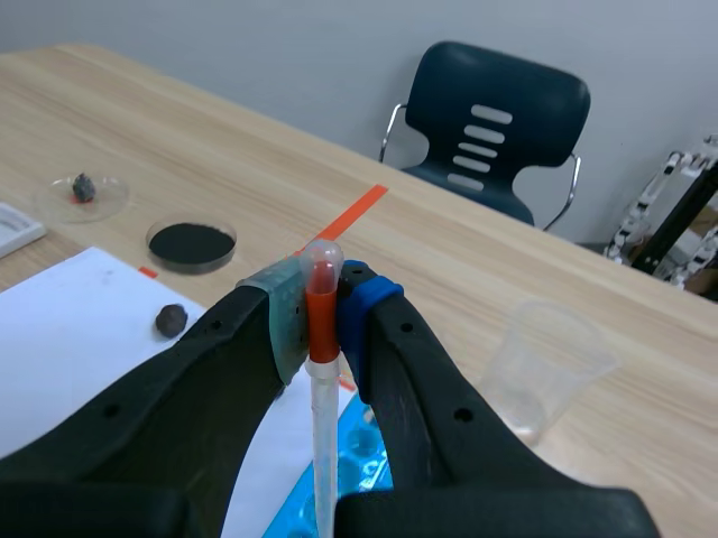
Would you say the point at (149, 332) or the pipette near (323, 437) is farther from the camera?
the point at (149, 332)

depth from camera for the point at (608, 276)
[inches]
about 22.6 inches

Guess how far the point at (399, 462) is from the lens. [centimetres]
about 7.8 centimetres

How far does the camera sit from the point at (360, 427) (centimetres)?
about 32.2 centimetres

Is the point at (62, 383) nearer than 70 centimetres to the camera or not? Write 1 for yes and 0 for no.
1

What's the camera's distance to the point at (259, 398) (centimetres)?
about 9.4 centimetres

